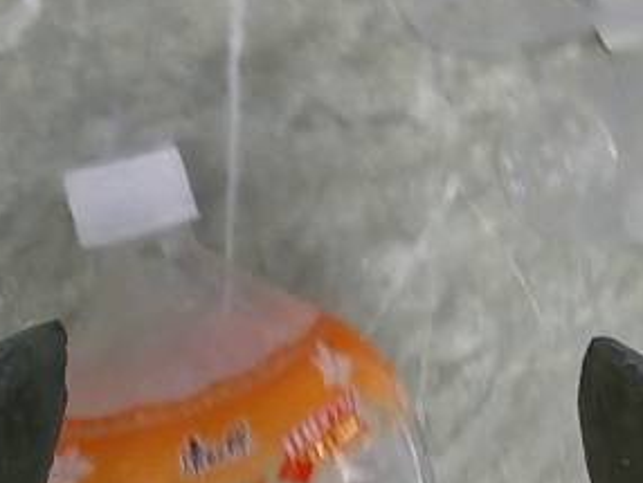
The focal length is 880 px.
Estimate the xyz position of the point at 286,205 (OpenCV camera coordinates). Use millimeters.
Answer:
(-11, -11, 276)

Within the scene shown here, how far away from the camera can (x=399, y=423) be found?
0.227 meters

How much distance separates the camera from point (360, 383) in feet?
0.721

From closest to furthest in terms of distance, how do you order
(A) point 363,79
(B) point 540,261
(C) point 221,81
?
1. (C) point 221,81
2. (A) point 363,79
3. (B) point 540,261

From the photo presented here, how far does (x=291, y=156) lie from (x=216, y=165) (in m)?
0.025

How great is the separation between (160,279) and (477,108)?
127 millimetres

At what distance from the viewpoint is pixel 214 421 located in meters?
0.202

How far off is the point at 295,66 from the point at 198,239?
6.2cm

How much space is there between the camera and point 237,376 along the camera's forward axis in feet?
0.678

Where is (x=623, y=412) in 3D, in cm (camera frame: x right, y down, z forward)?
(4.2, 2.4, 12.0)

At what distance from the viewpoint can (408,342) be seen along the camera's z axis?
0.301 metres

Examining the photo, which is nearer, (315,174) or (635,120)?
(315,174)

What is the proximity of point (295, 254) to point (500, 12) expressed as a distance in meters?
0.115

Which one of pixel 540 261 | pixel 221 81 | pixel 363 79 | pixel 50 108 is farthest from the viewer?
pixel 540 261

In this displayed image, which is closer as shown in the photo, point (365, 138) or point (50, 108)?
point (50, 108)

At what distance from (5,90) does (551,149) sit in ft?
0.622

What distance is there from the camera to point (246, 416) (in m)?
0.205

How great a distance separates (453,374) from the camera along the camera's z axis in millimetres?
310

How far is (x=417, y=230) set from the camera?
0.299 metres

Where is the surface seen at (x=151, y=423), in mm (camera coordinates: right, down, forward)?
(-38, 41, 199)

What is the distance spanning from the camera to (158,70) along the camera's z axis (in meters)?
0.255

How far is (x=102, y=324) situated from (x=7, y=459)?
0.411 ft

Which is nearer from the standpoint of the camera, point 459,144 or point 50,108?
point 50,108
